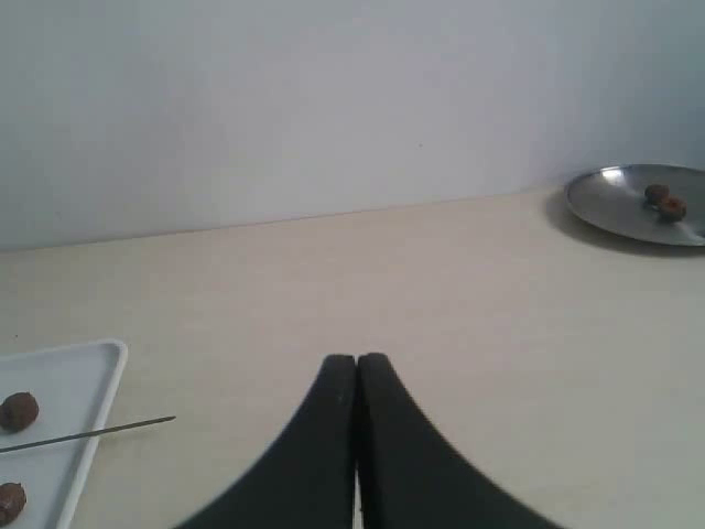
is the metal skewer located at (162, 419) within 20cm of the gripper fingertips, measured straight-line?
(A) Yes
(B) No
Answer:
B
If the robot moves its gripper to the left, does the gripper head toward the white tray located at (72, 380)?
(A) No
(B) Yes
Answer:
B
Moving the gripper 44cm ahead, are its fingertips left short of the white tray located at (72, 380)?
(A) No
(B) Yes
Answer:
A
